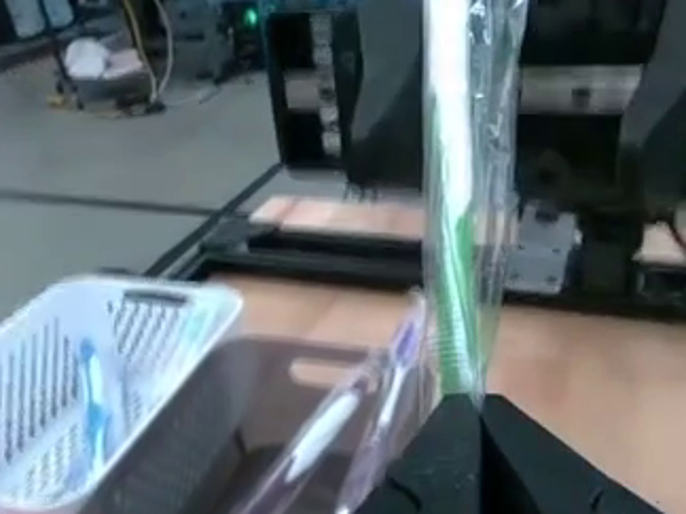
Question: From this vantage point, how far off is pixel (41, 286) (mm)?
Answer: Around 2470 mm

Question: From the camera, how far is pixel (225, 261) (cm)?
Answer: Around 66.3 cm

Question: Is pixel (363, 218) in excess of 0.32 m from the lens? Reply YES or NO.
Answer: YES

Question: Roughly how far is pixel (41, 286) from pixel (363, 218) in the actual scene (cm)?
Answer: Around 204.2 cm

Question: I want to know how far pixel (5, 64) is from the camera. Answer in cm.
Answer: Around 555.2 cm

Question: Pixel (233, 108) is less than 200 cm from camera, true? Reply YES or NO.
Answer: NO

